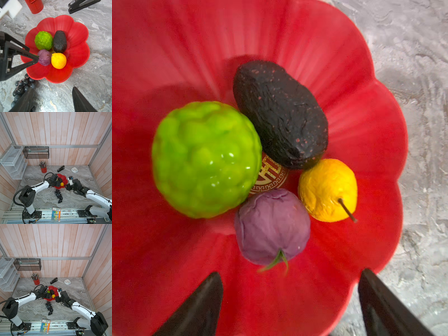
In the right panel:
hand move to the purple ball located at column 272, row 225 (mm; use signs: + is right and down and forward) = (-10, -5, 33)
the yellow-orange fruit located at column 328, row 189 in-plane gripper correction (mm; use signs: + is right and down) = (29, -16)
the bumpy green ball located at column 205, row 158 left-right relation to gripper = left
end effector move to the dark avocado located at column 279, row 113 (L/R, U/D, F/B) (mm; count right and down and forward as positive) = (-6, -64, 68)
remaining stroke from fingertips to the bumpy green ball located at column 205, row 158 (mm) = 27
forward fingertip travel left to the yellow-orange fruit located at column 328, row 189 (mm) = 56
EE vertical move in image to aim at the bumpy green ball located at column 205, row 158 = up
